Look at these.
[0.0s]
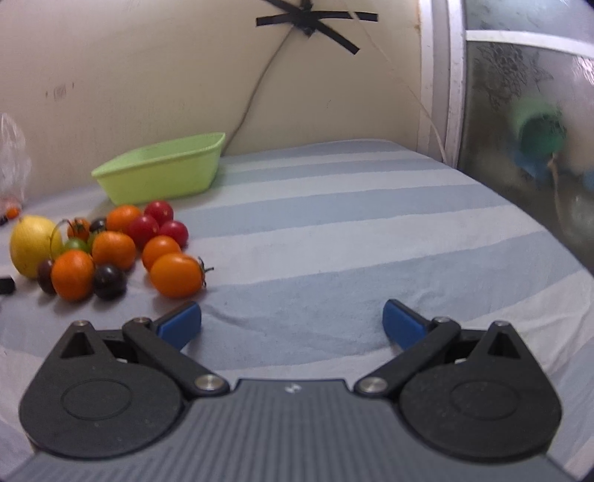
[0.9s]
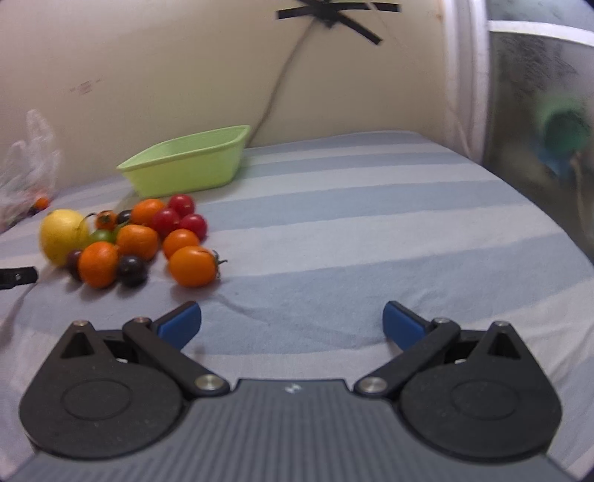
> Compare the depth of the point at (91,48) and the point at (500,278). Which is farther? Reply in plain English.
It's the point at (91,48).
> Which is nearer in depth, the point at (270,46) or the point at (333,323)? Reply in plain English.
The nearer one is the point at (333,323).
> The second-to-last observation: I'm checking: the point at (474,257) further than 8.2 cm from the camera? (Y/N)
Y
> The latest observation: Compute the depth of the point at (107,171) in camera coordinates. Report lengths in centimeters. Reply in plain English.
Roughly 51.1 cm.
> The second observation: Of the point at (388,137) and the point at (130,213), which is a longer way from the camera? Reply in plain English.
The point at (388,137) is the more distant one.
